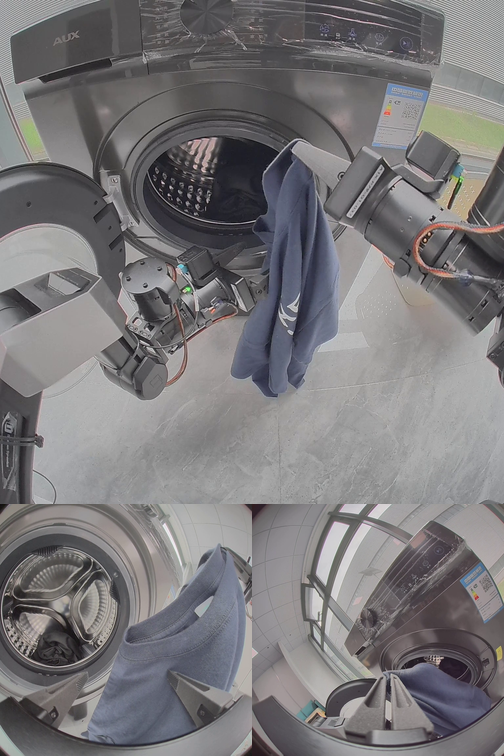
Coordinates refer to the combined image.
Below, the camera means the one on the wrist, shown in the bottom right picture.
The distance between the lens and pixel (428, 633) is 189 mm.
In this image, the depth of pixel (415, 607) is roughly 170 mm.
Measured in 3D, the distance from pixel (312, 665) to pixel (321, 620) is 1988 mm.
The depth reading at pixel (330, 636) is 2435 mm.
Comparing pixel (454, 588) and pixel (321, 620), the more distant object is pixel (321, 620).
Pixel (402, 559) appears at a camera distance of 141 mm.
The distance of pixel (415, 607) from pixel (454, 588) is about 88 mm.
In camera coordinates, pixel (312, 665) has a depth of 2742 mm.
